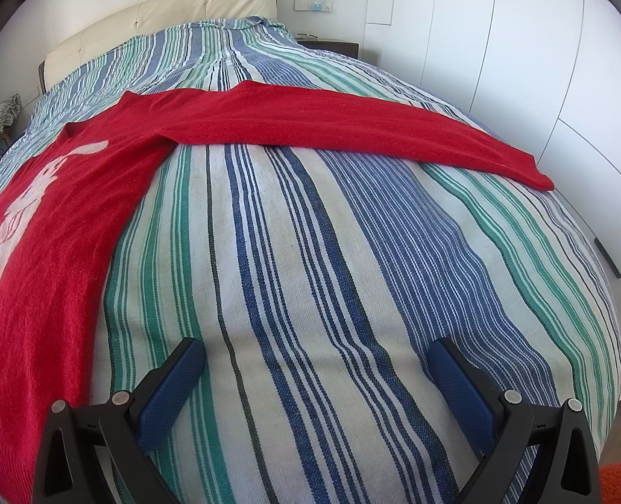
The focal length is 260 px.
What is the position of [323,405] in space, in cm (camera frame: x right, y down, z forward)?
(0.4, 5.3, 8.0)

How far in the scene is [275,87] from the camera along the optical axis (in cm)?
24.4

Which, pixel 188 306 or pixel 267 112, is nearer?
pixel 188 306

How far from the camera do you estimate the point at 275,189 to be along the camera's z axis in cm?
15.4

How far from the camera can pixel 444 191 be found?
0.154 metres

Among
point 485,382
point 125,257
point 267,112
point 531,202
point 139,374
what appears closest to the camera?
point 485,382

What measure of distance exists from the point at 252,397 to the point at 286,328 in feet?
0.100

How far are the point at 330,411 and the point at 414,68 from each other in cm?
158.9

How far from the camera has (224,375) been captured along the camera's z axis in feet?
0.290

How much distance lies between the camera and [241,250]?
0.127 m

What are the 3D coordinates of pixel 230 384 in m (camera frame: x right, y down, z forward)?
(-0.030, 0.049, 0.086)

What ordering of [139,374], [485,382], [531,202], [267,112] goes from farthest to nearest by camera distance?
[267,112], [531,202], [139,374], [485,382]

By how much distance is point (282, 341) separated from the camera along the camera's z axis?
0.320 ft

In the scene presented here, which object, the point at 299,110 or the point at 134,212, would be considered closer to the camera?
the point at 134,212

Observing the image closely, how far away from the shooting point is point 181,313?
0.105m

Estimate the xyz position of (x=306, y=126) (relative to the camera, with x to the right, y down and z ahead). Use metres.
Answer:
(-0.003, -0.098, 0.188)

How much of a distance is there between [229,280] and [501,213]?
0.171 meters

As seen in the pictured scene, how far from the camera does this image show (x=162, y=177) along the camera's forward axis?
6.88 inches

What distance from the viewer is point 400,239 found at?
12.9 centimetres

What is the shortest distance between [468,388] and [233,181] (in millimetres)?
166

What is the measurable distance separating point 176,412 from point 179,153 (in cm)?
19.7

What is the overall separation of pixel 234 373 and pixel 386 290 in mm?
72

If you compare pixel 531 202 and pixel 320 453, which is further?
pixel 531 202
